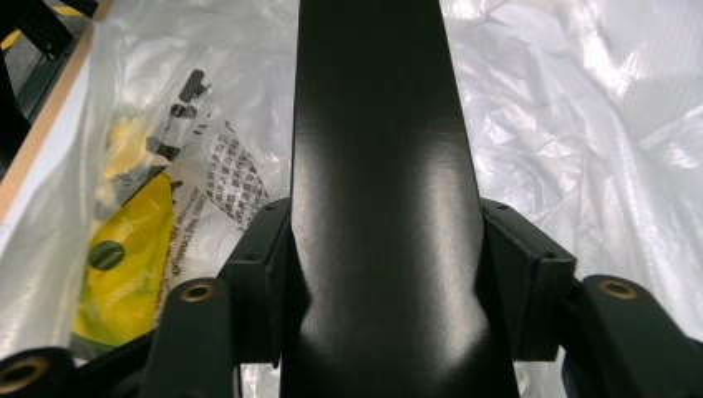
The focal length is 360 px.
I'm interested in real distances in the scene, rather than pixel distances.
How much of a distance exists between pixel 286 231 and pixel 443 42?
66 millimetres

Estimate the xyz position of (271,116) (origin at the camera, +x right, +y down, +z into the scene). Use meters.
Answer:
(-0.037, -0.038, 0.168)

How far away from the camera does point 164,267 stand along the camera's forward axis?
0.149 m

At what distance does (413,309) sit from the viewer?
6.7 cm

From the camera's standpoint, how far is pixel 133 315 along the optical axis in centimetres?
13.0

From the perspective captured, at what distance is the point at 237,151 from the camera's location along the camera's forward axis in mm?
156

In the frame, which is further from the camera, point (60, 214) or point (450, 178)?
point (60, 214)

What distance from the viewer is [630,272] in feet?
0.471

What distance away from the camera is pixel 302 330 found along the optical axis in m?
0.068

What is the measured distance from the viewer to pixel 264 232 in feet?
0.231

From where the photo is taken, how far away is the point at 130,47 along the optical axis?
0.147m

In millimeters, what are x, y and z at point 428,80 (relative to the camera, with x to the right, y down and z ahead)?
(20, -30, 91)

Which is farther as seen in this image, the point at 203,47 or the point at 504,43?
the point at 504,43

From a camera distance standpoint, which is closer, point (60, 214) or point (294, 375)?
point (294, 375)

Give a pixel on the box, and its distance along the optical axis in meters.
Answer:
(378,125), 0.085 meters

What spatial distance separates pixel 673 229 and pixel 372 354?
5.97 inches

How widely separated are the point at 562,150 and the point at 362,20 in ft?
0.366

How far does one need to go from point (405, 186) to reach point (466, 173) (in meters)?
0.014
